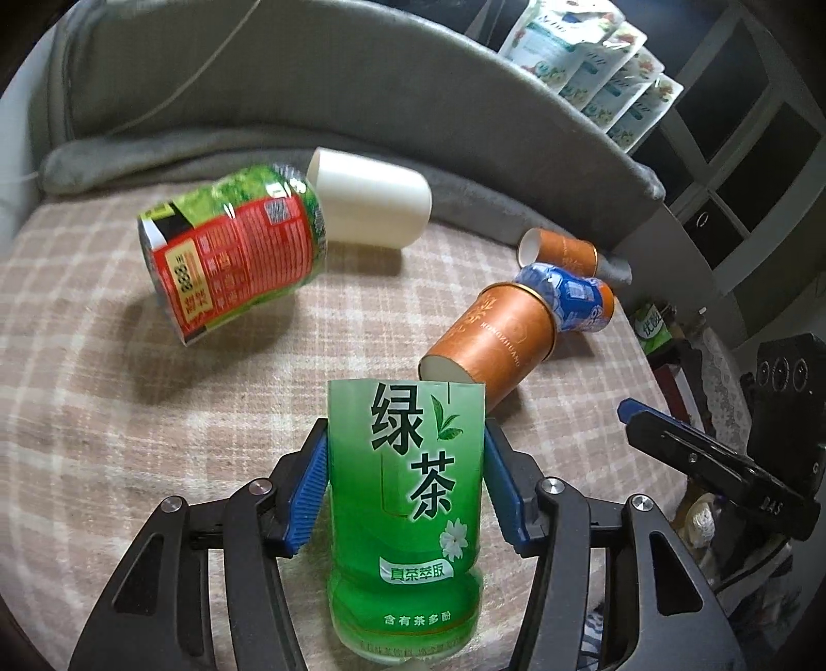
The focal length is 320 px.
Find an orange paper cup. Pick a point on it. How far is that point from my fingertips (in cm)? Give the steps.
Where the fingertips would meet: pixel (406, 426), depth ≈ 13.1 cm
Orange paper cup: pixel (506, 332), depth ≈ 18.7 cm
Ahead = object depth - fingertip depth = 18.7 - 13.1 = 5.6 cm
Right of the fingertips ≈ 6.0 cm
Down from the fingertips ≈ -4.2 cm
Distance = sqrt(ahead^2 + right^2 + down^2) = sqrt(5.6^2 + 6.0^2 + (-4.2)^2) = 9.2 cm
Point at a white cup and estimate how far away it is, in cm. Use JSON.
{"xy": [371, 201], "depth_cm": 21.2}
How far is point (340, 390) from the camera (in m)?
0.098
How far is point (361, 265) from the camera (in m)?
0.254
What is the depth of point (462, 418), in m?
0.096
